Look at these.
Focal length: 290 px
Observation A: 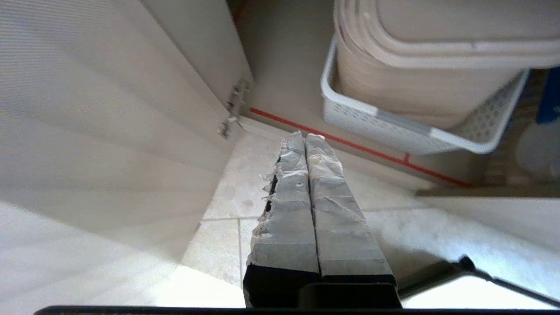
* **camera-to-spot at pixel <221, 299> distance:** 65 cm
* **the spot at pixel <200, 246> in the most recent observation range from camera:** 65 cm
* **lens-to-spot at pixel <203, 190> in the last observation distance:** 57 cm
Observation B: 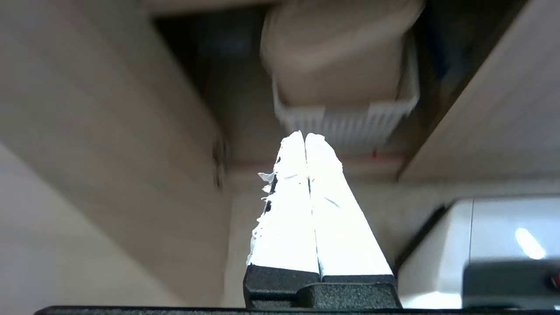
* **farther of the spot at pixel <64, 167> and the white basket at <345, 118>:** The white basket at <345, 118>
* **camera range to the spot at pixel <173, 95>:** 43 cm
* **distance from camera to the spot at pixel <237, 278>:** 68 cm
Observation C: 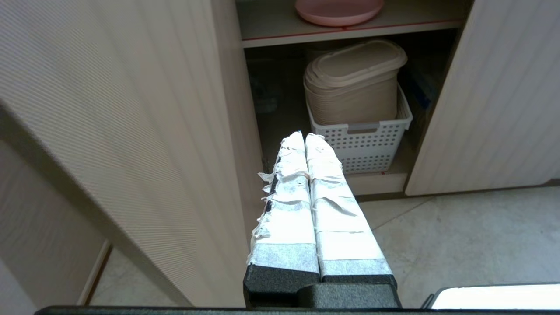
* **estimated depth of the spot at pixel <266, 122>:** 105 cm
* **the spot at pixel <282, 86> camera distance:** 117 cm
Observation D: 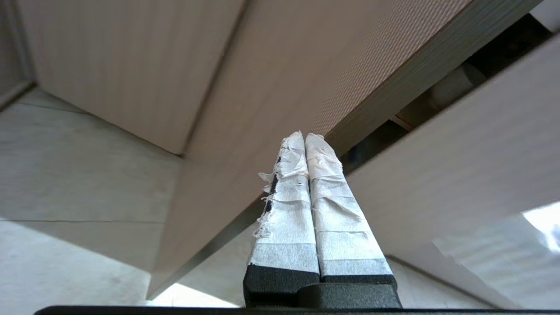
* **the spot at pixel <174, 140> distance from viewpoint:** 81 cm
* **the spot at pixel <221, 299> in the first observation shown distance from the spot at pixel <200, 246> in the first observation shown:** 13 cm
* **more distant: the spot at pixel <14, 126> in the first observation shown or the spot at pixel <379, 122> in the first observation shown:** The spot at pixel <379, 122> in the first observation shown
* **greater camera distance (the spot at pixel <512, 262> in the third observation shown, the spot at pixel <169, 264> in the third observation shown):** The spot at pixel <512, 262> in the third observation shown
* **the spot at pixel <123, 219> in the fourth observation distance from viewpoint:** 75 cm
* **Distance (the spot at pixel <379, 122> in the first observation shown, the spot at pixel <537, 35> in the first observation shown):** 22 cm
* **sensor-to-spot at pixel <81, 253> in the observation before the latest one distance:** 71 cm
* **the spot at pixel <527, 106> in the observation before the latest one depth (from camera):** 61 cm
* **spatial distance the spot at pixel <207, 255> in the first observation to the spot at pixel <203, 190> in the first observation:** 18 cm
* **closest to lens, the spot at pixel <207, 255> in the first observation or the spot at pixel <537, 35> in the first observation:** The spot at pixel <537, 35> in the first observation
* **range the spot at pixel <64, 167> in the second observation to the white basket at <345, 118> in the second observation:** 44 cm
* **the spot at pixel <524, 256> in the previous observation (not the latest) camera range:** 72 cm
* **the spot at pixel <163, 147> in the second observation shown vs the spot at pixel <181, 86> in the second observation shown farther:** The spot at pixel <181, 86> in the second observation shown
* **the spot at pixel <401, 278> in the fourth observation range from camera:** 112 cm
